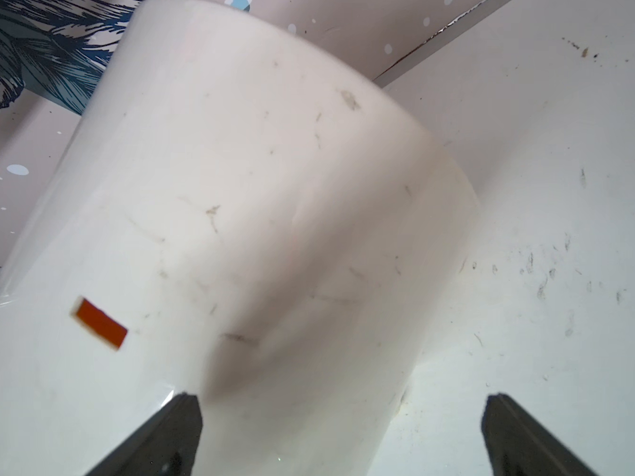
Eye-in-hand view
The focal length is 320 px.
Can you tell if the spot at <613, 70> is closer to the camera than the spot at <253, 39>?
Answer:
No.
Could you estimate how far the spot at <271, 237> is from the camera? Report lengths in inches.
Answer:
4.2
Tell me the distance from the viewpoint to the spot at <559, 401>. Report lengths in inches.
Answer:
8.4
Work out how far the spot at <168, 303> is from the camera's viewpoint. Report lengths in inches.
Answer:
4.2
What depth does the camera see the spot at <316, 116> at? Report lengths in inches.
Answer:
4.2
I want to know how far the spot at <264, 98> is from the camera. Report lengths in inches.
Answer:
4.2
